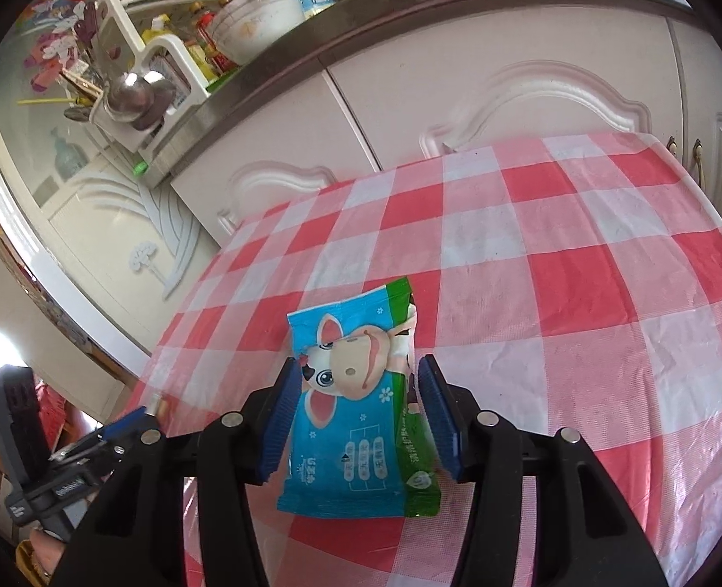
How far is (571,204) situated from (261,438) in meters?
0.22

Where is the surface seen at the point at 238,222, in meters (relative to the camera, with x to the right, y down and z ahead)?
(-0.223, -0.129, 0.481)

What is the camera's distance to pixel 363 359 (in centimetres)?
12.9

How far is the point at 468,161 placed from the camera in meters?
0.25

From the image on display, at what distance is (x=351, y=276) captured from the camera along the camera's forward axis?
0.21 metres

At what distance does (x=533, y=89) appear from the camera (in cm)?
19.2

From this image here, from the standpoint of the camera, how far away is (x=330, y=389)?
0.13 m

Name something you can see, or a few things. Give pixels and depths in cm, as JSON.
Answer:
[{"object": "slippery blue wrapper", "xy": [352, 407], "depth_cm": 11.6}]

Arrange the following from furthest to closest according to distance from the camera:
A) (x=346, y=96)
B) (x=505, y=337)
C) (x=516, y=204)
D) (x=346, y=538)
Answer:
(x=346, y=96), (x=516, y=204), (x=505, y=337), (x=346, y=538)

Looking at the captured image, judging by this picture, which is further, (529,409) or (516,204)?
(516,204)

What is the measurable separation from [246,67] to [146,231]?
0.43 meters

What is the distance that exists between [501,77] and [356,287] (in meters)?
0.25

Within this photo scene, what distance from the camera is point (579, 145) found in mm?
189

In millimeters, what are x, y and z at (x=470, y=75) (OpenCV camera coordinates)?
(106, -210, 207)

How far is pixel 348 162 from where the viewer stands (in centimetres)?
33.2

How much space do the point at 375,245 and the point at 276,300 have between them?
95 mm

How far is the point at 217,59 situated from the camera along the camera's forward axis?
0.34m

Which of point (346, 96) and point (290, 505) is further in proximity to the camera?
point (346, 96)
